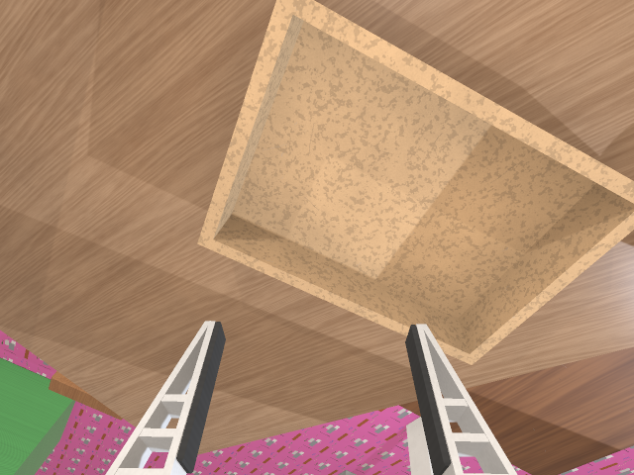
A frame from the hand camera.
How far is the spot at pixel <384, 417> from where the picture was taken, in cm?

Approximately 181.2 cm.

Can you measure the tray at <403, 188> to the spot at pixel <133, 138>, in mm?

Approximately 165 mm.

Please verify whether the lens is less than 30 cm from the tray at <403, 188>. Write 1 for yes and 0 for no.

1

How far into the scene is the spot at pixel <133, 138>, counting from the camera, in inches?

Approximately 8.1 in.

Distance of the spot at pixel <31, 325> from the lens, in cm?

Approximately 31.3 cm.

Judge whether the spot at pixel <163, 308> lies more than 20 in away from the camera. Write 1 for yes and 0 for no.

0

